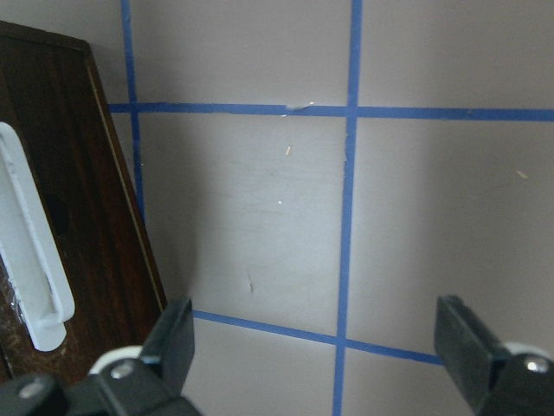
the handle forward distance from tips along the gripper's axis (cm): 14.9
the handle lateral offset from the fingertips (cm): 21.4 left
